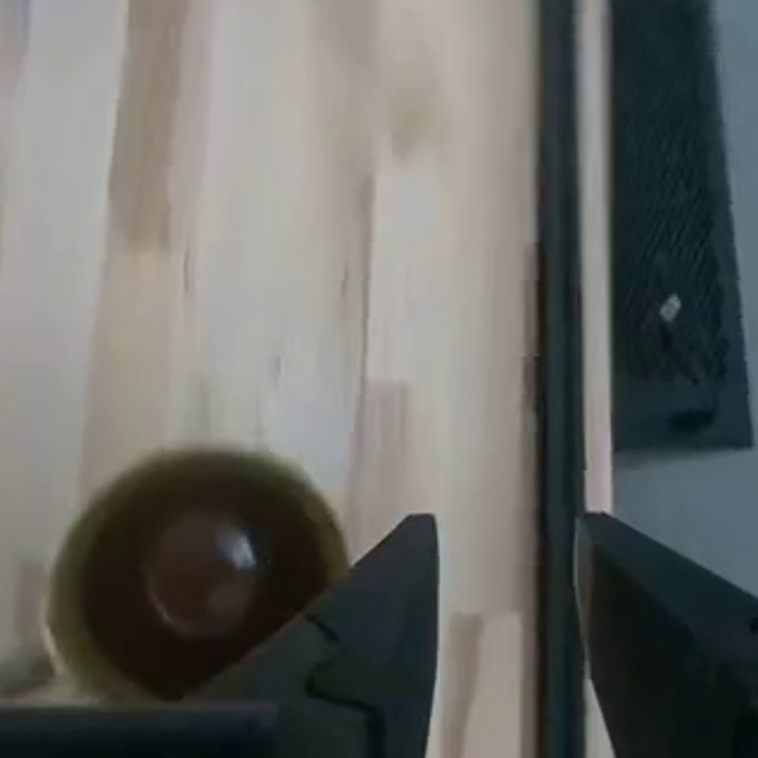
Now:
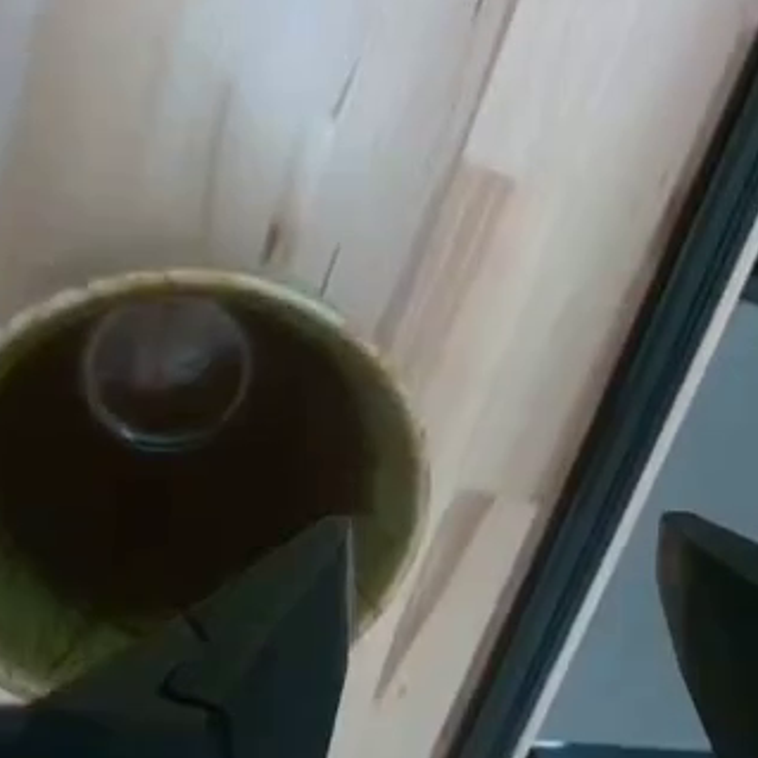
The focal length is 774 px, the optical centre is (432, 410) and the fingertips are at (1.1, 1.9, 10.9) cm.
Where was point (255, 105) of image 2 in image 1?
[224, 388]
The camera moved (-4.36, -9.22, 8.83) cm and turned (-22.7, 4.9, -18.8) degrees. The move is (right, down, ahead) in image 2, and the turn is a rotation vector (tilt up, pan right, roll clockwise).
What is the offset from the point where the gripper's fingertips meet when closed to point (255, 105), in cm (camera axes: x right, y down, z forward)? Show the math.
Same point in image 1: (224, 388)
Lens distortion: small
Without the rotation = (224, 388) rotated by (22.7, -4.9, 18.8) degrees = (199, -32)
Parallax in y = -32 - 105 = -137 px
Pixels from centre = -32 - 410 = -442 px
Depth = (focal length × move down - pixels from centre × move ahead) / parallax = (774 × (-9.22) - (-442) × 8.83) / (-137) = (-7136.28 - (-3902.86)) / (-137) = -3233.42 / (-137) = 23.6 cm
Right of the camera = (x - centre x) × depth / focal length = (255 - 432) × 23.6 / 774 = -5.4 cm
Down from the camera = (y - centre y) × depth / focal length = (105 - 410) × 23.6 / 774 = -9.3 cm
From the fingertips = (right, down, depth) - fingertips = (-5.4, -9.3, 23.6) - (1.1, 1.9, 10.9) = (-6.5, -11.2, 12.7) cm
Between the fingers? no
